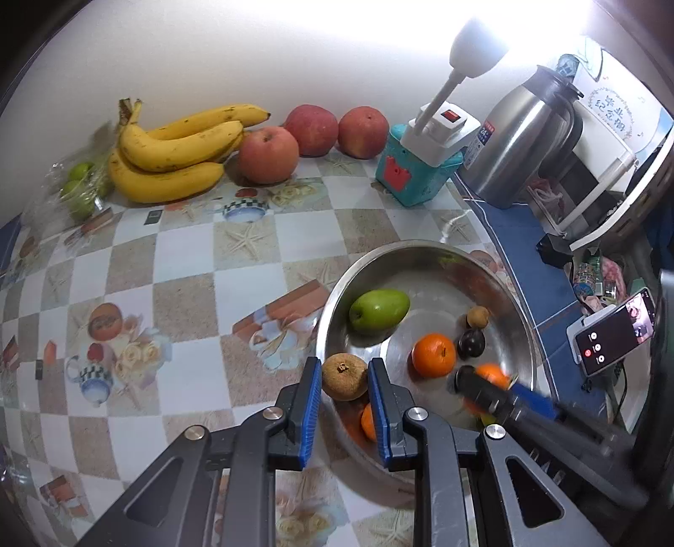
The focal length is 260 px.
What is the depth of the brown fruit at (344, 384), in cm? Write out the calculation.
Actual size ≈ 2.5 cm
Edges: (344, 352), (344, 402)
Size in the image = 402 − 352 = 50 px
Distance = focal length × actual size / size in the image = 260 × 2.5 / 50 = 13.0 cm
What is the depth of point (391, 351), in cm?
22.9
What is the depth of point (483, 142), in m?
0.32
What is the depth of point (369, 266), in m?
0.23
